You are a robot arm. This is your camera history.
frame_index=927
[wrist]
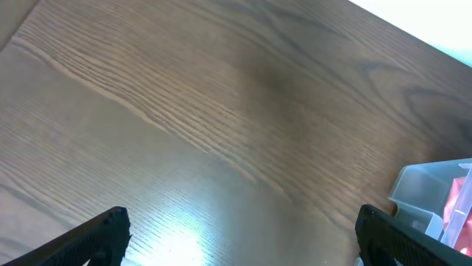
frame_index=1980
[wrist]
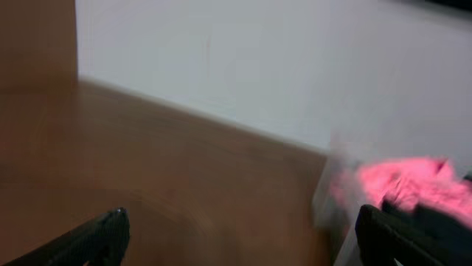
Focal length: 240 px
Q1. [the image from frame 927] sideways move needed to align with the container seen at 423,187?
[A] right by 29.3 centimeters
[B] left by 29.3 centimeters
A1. A

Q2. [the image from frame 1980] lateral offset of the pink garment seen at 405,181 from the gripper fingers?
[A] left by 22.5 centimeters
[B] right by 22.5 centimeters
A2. B

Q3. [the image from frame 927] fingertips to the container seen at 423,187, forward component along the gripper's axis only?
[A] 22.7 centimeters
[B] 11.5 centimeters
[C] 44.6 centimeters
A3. A

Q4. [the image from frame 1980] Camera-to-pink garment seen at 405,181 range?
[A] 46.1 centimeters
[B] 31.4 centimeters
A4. B

